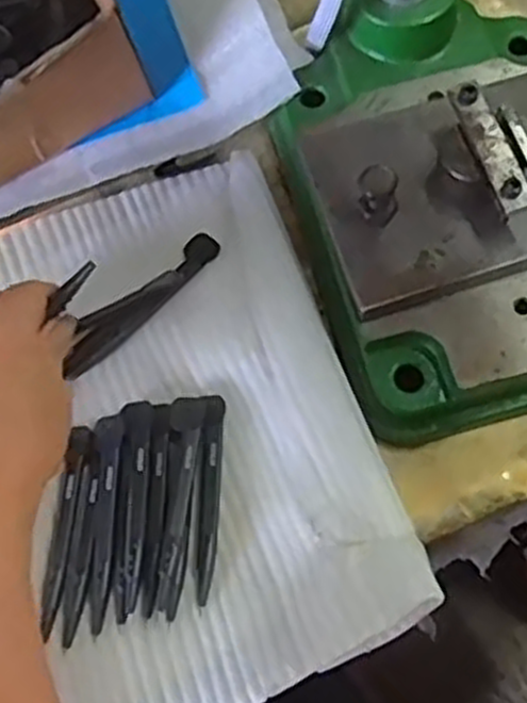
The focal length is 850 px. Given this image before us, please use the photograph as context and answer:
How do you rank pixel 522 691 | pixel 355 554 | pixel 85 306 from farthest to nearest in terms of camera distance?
pixel 522 691 → pixel 85 306 → pixel 355 554

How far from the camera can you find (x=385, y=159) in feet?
1.350

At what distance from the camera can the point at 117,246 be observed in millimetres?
463

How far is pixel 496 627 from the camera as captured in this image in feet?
2.822

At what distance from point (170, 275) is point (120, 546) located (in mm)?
133

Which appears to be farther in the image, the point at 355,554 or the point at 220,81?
the point at 220,81

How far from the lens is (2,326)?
0.362 meters

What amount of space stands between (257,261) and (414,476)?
0.137m

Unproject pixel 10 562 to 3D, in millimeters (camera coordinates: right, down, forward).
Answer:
(-89, 75, 315)

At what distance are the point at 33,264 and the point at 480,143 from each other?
0.239m

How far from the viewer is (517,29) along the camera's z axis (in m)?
0.463

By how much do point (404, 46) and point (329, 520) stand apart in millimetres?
255

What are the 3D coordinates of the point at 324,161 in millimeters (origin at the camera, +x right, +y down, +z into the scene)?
(31, -93, 417)

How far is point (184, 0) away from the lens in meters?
0.491

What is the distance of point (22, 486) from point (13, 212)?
194 mm

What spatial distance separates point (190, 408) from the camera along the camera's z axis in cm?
41.5

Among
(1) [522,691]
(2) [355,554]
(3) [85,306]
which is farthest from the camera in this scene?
(1) [522,691]

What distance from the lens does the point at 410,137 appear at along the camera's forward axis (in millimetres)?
415

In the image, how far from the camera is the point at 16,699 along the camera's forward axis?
0.289 metres

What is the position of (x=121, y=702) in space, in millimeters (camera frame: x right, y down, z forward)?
(-59, 149, 371)

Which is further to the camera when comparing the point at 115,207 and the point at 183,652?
the point at 115,207

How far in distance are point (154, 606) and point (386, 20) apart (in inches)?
12.24

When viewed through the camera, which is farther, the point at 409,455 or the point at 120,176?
the point at 120,176
